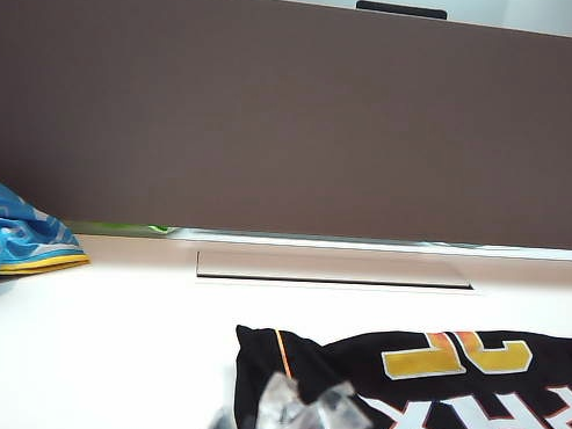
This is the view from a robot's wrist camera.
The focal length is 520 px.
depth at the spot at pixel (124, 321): 530 mm
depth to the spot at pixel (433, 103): 740 mm
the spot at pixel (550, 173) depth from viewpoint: 803 mm
